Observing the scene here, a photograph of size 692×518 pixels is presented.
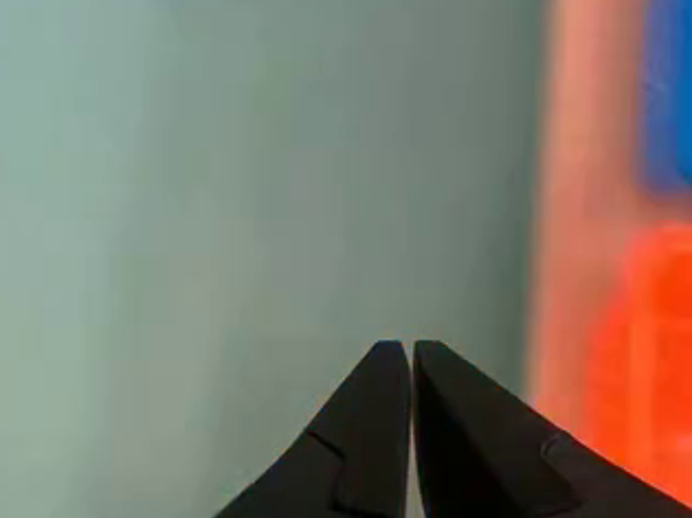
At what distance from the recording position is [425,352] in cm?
10.2

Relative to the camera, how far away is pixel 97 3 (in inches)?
8.95

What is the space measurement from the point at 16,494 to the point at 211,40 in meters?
0.150

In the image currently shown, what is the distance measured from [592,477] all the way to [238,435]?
6.45 inches

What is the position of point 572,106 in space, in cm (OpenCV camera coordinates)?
(6.0, -4.1, 19.1)

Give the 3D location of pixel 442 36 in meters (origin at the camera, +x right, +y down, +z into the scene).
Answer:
(0.031, -0.071, 0.228)

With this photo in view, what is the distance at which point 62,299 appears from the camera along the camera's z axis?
21.9cm

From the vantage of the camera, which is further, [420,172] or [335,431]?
[420,172]

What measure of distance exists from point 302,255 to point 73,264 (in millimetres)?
69

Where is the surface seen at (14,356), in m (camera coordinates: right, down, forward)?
(-0.099, 0.029, 0.217)

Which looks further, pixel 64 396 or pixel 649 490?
pixel 64 396

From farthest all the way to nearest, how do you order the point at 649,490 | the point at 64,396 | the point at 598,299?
the point at 64,396 → the point at 598,299 → the point at 649,490

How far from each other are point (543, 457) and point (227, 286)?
6.35 inches

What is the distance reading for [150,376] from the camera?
218 mm

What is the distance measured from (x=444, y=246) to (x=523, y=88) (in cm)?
5.6

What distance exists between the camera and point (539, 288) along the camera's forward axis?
7.44 inches

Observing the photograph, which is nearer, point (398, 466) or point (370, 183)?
point (398, 466)

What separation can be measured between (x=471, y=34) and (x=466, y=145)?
3.6 cm

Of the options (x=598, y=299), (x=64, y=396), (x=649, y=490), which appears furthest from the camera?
(x=64, y=396)

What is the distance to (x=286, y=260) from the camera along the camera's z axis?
0.727 feet

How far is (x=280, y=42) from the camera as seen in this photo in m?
0.227

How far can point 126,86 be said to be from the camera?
225mm

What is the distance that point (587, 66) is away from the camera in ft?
0.626
